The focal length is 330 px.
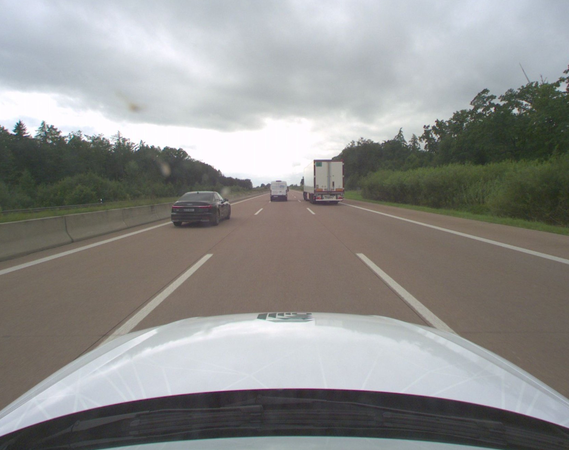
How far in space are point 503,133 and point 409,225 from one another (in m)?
43.9

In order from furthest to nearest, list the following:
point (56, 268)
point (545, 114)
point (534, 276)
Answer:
point (545, 114)
point (56, 268)
point (534, 276)

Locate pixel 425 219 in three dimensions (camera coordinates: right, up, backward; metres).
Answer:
(6.55, 0.34, -15.80)

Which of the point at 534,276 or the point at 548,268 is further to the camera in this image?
the point at 548,268

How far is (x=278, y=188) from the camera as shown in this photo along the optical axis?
37.0 metres

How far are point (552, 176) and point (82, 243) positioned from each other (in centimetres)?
1925

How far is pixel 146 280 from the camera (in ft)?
19.0

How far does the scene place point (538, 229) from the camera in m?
11.5

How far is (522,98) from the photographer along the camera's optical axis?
5032 centimetres

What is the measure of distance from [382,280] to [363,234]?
543 centimetres

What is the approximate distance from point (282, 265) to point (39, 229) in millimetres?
6860

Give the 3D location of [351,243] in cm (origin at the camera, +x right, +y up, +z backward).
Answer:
(179, -47, -920)

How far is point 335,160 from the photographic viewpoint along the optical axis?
90.0 ft

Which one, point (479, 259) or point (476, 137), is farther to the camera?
point (476, 137)

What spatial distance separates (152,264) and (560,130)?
52.3 metres

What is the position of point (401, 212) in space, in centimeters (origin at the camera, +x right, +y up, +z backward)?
(684, 81, -1976)

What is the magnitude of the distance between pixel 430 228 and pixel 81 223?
1192 centimetres

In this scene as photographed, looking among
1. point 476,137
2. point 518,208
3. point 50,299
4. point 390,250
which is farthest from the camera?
point 476,137

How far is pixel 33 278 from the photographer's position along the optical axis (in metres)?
5.95

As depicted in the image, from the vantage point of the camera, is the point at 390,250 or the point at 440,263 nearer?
the point at 440,263

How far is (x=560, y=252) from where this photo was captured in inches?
303

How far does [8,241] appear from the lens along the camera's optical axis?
25.9 feet

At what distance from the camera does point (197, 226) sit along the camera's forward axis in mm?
11228
